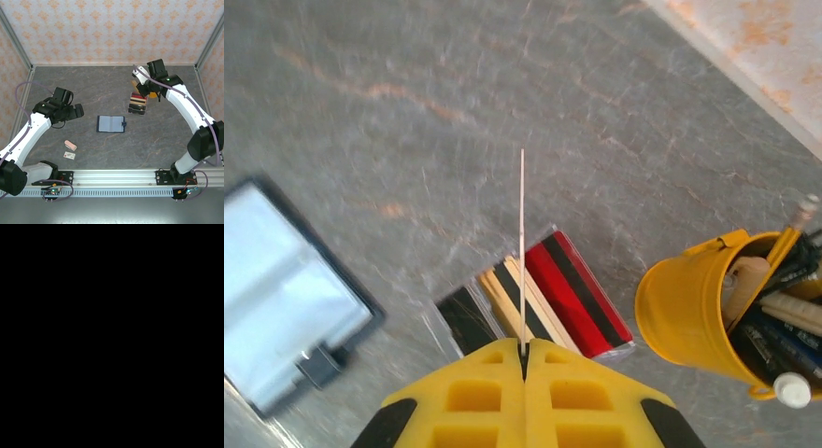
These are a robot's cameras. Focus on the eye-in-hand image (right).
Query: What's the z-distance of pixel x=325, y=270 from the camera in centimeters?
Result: 27.6 centimeters
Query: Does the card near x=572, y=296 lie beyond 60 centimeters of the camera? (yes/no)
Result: No
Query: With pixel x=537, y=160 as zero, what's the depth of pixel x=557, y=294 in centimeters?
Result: -7.3 centimeters
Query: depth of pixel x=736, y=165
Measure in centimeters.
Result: 36.1 centimeters
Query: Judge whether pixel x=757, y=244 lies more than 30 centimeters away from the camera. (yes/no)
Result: No
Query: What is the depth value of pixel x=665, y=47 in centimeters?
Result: 38.0 centimeters
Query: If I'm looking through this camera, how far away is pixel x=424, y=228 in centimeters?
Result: 30.5 centimeters
